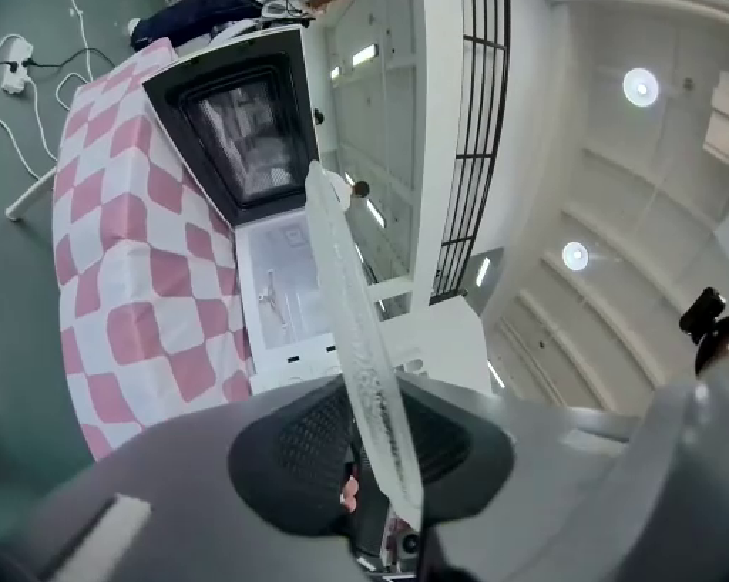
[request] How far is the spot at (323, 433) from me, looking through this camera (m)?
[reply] ~0.086 meters
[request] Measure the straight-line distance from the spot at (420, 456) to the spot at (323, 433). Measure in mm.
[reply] ~43 millimeters
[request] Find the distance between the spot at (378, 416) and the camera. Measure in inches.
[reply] ~3.6 inches
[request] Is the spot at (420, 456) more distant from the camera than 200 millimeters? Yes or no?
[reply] no
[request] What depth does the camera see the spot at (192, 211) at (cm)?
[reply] ~33.3 centimeters
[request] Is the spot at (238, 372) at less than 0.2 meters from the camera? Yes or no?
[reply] no
